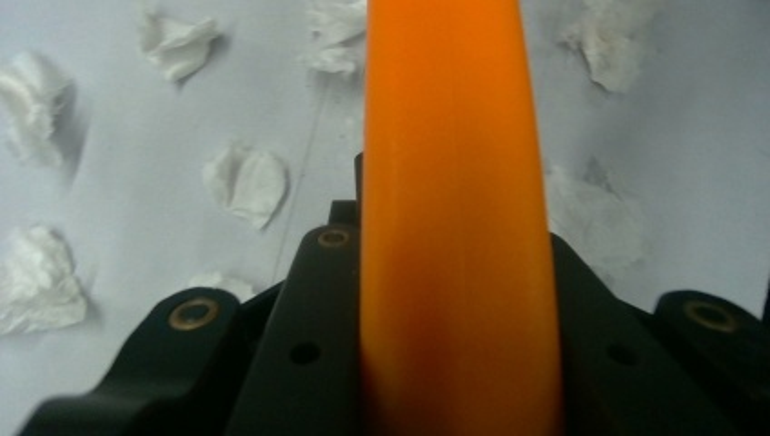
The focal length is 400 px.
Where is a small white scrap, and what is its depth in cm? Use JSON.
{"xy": [40, 295], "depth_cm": 17.4}
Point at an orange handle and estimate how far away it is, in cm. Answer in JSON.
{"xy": [460, 331], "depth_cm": 5.9}
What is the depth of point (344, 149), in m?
0.174
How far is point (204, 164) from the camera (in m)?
0.177
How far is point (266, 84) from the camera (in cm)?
17.8
